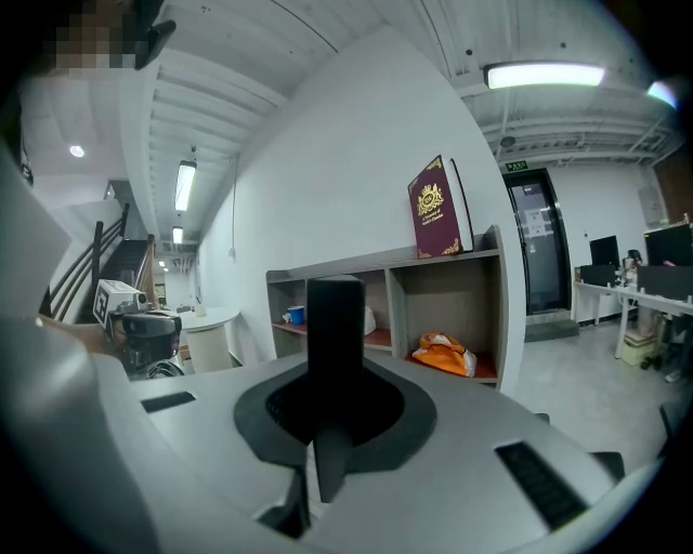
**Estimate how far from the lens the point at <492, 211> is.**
34.0cm.

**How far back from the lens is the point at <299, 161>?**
81.0cm.

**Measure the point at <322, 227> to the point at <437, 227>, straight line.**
49.7cm.

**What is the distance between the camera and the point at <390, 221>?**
52.3cm.

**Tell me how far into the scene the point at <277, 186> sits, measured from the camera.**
94.2cm.

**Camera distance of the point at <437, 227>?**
33.7cm.

